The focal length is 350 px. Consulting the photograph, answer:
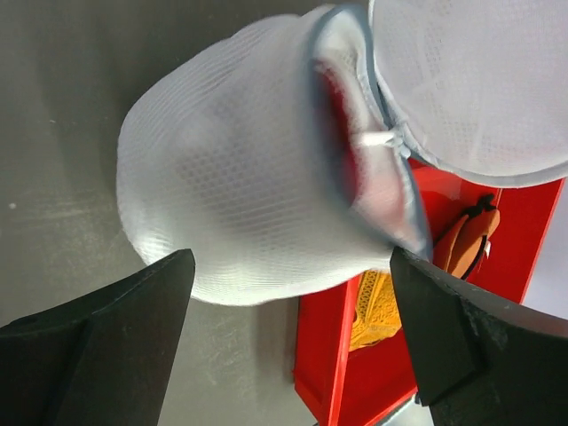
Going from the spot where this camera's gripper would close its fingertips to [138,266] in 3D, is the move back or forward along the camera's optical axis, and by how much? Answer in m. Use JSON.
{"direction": "forward", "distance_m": 0.097}

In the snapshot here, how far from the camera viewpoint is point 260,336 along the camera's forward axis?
13.50 inches

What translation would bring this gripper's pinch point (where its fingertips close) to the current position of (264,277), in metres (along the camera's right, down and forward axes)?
(-0.012, 0.010, 0.010)

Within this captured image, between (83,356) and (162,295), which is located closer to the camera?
(83,356)

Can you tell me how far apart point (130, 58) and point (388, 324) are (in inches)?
13.10

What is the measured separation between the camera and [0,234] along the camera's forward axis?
0.192 metres

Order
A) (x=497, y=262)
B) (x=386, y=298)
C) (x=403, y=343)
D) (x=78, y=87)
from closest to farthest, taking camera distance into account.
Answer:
1. (x=78, y=87)
2. (x=386, y=298)
3. (x=403, y=343)
4. (x=497, y=262)

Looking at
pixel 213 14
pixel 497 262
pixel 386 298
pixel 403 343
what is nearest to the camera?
pixel 213 14

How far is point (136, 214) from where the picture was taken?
0.181 meters

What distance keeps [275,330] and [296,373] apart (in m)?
0.069

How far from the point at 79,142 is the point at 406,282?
0.192 metres

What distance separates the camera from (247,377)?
13.87 inches

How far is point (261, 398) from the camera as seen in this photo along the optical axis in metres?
0.376

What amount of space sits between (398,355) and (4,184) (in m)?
0.456

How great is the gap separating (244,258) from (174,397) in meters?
0.222

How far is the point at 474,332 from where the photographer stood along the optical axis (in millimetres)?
81

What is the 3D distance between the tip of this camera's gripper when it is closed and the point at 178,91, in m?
0.092

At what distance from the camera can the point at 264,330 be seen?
0.344m

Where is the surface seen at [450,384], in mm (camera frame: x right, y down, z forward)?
(44, 46, 93)

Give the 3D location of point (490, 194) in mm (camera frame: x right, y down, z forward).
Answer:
(308, -29, 525)

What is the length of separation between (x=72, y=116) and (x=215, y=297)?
0.130 m

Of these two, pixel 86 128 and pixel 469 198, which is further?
pixel 469 198

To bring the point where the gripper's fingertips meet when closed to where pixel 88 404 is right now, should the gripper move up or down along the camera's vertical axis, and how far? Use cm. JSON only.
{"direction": "down", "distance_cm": 2.3}

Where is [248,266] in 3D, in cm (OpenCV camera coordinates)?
(-1.8, 2.4, 15.7)

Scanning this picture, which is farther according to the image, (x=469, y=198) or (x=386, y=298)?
(x=469, y=198)

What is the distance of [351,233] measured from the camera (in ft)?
0.460

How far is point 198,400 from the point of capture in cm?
32.3
